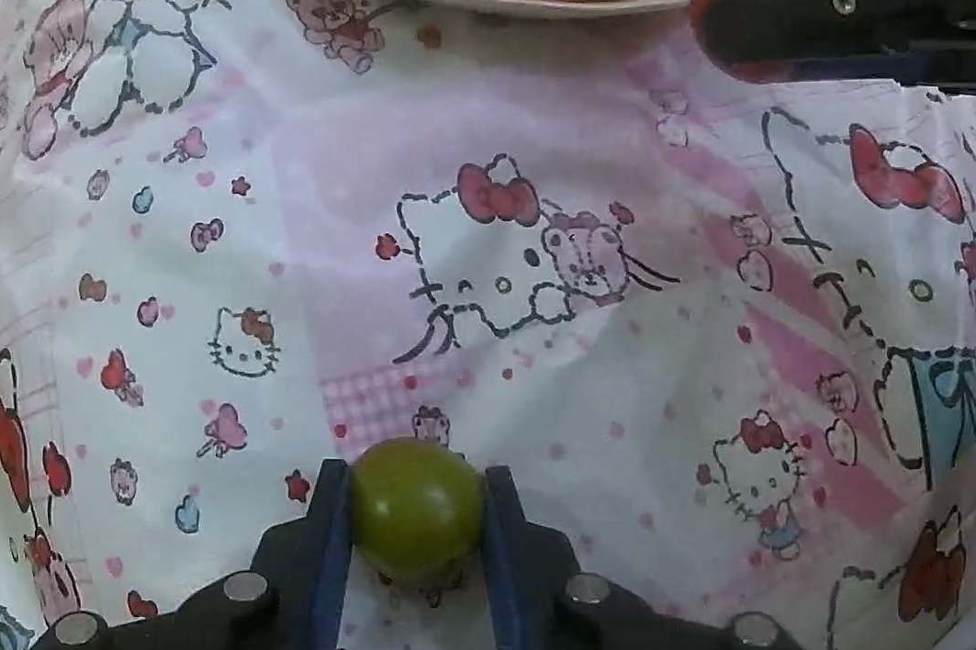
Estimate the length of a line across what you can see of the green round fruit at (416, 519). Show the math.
Real size ≈ 2.9 cm
Edges: (416, 439), (416, 577)
Size in the image = 577 − 439 = 138 px
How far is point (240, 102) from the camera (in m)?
0.16
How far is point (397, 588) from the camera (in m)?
0.12
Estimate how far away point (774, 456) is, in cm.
12.0
